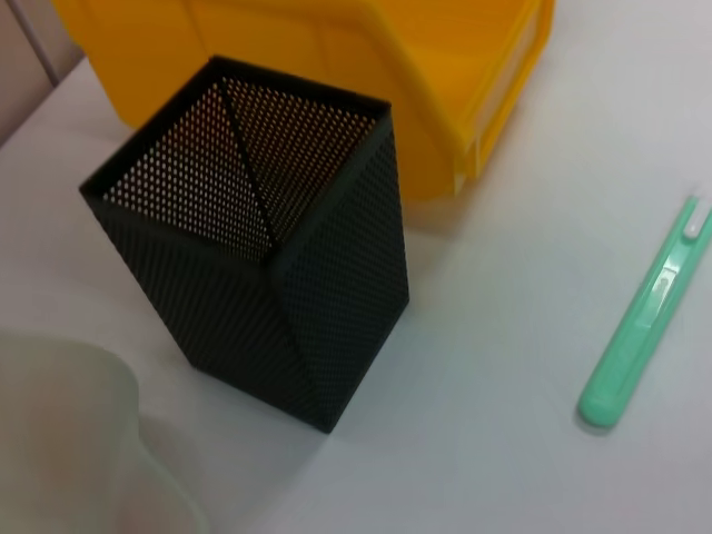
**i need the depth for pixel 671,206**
around 30.8 centimeters

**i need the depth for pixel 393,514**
around 24.2 centimeters

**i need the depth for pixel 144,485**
around 22.0 centimeters

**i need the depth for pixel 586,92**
around 35.9 centimeters

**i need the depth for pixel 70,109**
around 40.4 centimeters

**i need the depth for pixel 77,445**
around 24.0 centimeters

